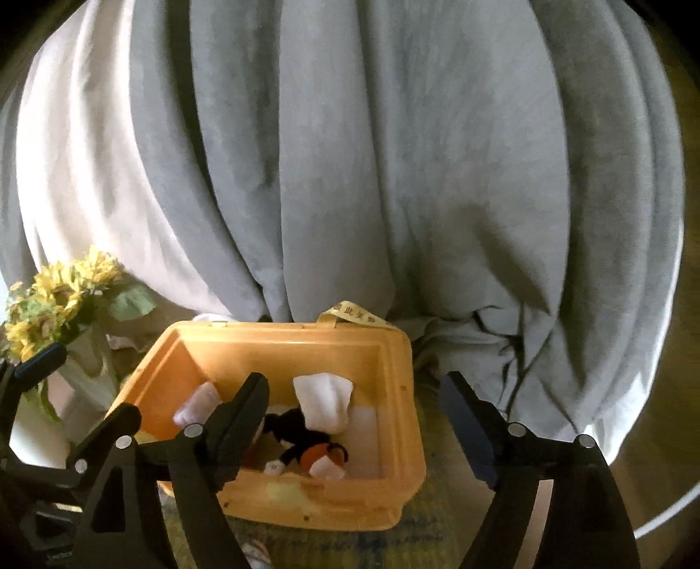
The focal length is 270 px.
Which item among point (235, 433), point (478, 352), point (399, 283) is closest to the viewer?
point (235, 433)

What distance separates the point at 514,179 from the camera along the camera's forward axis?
0.588ft

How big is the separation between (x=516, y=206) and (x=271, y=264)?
0.284 meters

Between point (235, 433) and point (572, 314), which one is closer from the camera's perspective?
point (235, 433)

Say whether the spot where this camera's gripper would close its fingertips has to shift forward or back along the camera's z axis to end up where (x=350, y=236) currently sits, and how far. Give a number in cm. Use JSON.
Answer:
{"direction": "forward", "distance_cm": 14.5}

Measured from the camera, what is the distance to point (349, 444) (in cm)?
30.6

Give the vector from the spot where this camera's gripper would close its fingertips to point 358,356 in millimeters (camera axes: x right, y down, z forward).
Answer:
(3, 28, 178)

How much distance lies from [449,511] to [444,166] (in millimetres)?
366

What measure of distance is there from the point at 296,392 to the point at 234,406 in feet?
0.773

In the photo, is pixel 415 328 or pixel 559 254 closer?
pixel 559 254

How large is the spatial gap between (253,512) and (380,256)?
328mm

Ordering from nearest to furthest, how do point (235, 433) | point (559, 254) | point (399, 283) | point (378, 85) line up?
point (235, 433)
point (559, 254)
point (378, 85)
point (399, 283)

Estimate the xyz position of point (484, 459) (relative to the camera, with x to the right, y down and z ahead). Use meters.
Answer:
(0.040, 0.048, 0.064)

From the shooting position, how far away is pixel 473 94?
158 millimetres

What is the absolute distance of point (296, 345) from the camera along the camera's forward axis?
300mm

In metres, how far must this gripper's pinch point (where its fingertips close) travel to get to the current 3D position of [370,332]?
0.166

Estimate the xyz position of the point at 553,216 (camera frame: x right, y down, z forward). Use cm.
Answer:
(17.2, -7.2, 17.8)

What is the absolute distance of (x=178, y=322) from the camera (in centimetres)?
30.4

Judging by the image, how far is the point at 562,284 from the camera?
20.7cm

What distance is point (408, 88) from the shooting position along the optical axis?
0.733 ft

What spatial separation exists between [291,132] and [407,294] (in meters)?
0.276

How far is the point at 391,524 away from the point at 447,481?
9.4 centimetres

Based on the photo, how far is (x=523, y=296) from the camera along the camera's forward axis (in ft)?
0.878

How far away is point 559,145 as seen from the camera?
0.476 ft

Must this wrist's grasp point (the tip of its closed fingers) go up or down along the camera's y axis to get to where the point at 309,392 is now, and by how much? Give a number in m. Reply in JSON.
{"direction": "down", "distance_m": 0.072}

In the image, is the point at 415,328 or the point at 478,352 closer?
the point at 478,352

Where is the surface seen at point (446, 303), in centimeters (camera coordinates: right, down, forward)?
(12.5, 0.4, 35.4)
